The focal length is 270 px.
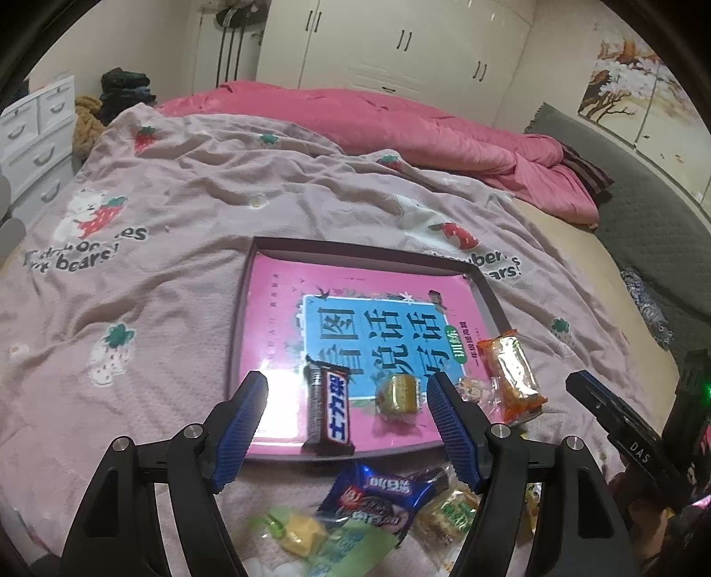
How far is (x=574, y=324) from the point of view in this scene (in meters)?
0.355

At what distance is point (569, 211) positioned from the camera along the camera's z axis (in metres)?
0.870

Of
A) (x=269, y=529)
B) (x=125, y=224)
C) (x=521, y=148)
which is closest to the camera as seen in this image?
(x=269, y=529)

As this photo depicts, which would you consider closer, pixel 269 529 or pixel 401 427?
pixel 269 529

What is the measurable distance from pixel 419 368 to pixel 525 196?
932 mm

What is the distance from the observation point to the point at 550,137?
108.6 centimetres

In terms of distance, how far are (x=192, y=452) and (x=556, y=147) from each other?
1.862 metres

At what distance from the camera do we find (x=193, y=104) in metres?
0.559

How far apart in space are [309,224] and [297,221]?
0.68 inches

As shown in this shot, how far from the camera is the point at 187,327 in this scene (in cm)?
22.6

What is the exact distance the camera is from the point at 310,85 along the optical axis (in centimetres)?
185.1

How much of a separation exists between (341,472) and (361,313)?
0.166 metres

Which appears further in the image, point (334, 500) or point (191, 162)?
point (191, 162)

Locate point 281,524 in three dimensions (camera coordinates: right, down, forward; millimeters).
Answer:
(-45, 147, 134)

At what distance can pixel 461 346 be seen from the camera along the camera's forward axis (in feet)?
0.968

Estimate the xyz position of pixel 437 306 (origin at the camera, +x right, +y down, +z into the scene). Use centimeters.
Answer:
(10.8, 0.4, 32.8)

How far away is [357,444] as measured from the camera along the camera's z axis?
7.91 inches

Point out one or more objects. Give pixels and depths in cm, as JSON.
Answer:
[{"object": "shallow box tray", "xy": [484, 284], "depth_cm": 34.5}, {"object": "rolled pink quilt", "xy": [399, 124], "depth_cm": 64.2}, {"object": "pink strawberry blanket", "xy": [177, 212], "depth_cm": 30.1}, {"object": "small gold-wrapped cake", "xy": [397, 394], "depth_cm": 21.3}, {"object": "blue cookie pack", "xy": [377, 497], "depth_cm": 15.1}, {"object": "orange cracker pack", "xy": [515, 377], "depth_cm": 24.4}]
